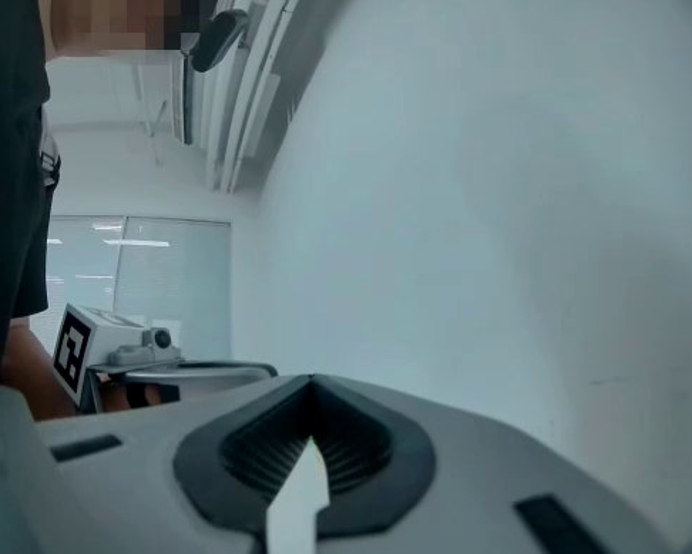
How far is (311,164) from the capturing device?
1107 mm

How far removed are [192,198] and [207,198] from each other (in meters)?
0.162

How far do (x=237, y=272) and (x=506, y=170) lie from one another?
7.361 feet

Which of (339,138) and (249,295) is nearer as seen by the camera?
(339,138)

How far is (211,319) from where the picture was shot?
1855 millimetres

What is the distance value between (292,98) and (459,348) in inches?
85.08

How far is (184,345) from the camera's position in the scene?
166.4cm

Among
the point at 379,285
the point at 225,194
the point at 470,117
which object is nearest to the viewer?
the point at 470,117

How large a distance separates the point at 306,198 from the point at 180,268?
1.614m

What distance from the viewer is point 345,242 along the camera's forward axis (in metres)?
0.819

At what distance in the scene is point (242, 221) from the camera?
87.81 inches

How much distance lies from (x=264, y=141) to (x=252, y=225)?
1005mm

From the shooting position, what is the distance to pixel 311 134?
3.696 feet

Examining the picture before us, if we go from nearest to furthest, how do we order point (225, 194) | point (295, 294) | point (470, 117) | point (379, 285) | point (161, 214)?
point (470, 117), point (379, 285), point (295, 294), point (161, 214), point (225, 194)

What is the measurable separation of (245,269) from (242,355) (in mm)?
876

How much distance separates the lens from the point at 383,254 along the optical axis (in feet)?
2.118

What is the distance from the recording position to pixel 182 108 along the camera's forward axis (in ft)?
3.910

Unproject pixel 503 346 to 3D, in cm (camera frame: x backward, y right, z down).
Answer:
(-36.2, 30.4, 13.3)

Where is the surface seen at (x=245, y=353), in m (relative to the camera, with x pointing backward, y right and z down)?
(-1.882, -0.958, 0.753)

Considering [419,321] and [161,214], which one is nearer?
[419,321]

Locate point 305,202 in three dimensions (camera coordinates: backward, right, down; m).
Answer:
(-1.157, -0.224, -0.419)

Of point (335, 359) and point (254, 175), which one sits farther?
point (254, 175)

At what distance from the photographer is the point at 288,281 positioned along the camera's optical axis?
1348 millimetres
